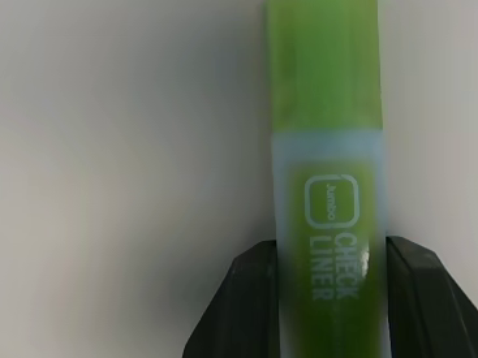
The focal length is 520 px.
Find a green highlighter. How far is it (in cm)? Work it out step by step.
Position in the image: (327, 139)
Edge pixels: (276, 223), (385, 219)
Size in pixels = √((385 − 276)² + (223 − 219)²) = 109 px
Actual size ≈ 2.4 cm
Distance from the camera = focal length × actual size ÷ size in pixels = 520 × 2.4 ÷ 109 = 11.4 cm
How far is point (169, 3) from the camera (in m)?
0.122
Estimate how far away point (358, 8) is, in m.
0.113
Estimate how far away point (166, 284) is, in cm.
12.5
